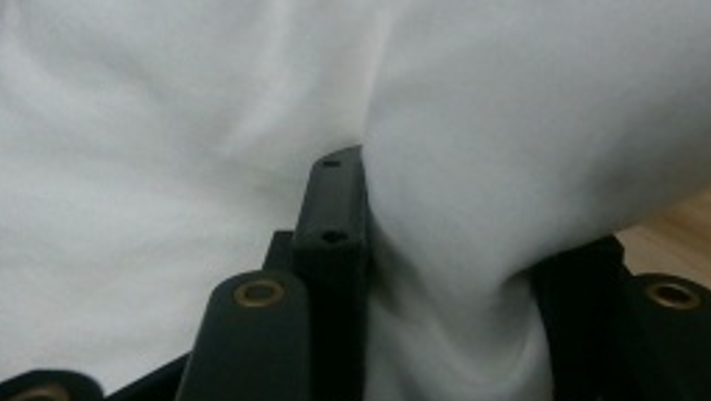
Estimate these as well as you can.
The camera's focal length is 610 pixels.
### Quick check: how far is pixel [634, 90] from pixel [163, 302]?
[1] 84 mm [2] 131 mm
1

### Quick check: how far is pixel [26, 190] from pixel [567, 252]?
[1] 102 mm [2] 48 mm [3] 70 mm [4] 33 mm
1

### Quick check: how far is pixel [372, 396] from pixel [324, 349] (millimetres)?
11 mm

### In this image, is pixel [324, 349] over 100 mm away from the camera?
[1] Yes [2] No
2

